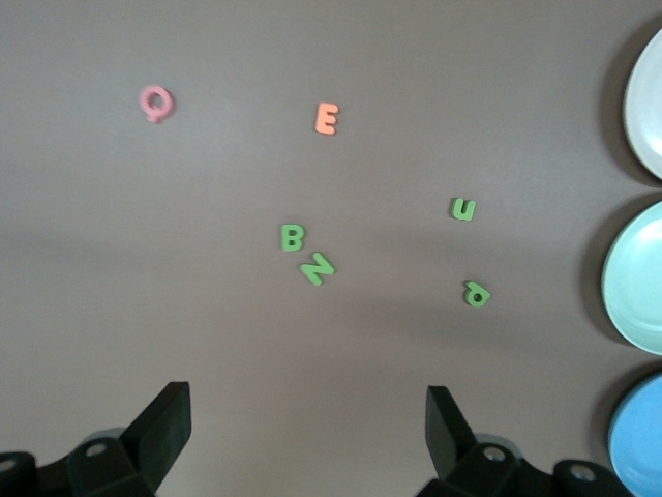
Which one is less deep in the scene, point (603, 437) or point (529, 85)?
point (529, 85)
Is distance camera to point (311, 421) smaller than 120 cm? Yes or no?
Yes
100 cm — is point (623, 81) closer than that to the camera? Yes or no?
Yes
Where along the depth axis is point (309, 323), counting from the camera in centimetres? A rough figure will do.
50
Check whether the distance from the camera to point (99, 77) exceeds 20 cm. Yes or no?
Yes
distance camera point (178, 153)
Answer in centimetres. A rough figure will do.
46
